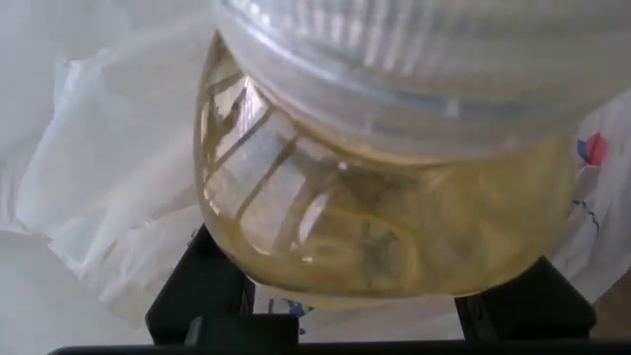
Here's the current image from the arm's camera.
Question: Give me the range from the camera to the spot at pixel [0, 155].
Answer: 14.7 centimetres.

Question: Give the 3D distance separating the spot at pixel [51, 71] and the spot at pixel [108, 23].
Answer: 3.5 centimetres.

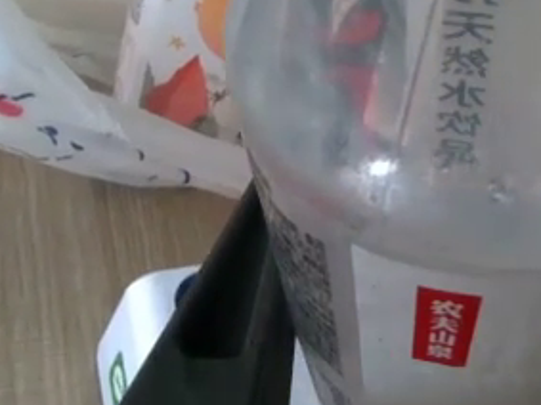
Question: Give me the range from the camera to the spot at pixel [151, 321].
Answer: 21.5 centimetres.

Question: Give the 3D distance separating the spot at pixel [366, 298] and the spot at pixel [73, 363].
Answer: 20.9 centimetres.

